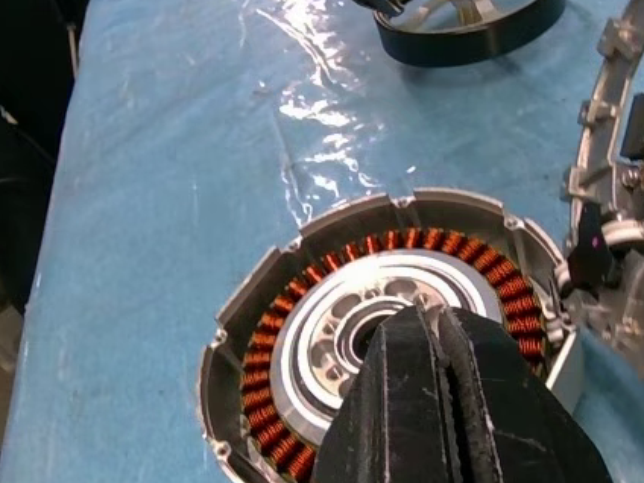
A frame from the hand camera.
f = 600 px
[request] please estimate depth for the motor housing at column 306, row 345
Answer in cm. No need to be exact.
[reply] 16 centimetres.
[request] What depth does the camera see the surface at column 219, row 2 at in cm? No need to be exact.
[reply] Depth: 45 centimetres.
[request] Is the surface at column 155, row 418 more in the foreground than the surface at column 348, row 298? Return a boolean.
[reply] False
